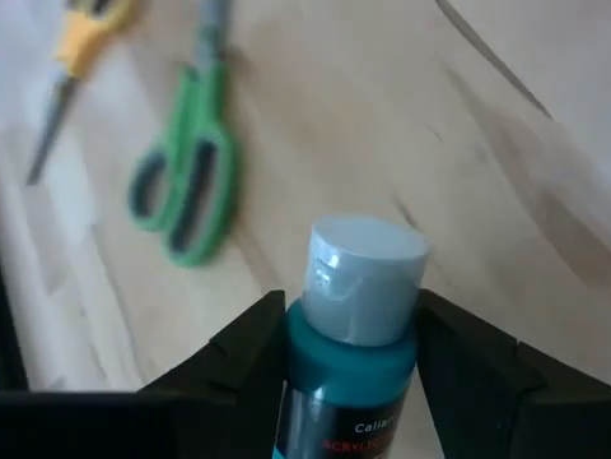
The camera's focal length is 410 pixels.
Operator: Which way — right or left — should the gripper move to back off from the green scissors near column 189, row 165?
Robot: right
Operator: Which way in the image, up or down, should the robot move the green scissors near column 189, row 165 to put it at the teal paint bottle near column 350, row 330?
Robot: down
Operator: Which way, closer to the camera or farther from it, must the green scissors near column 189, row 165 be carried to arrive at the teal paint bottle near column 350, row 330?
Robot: closer
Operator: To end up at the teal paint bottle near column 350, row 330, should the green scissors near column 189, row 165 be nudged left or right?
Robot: right
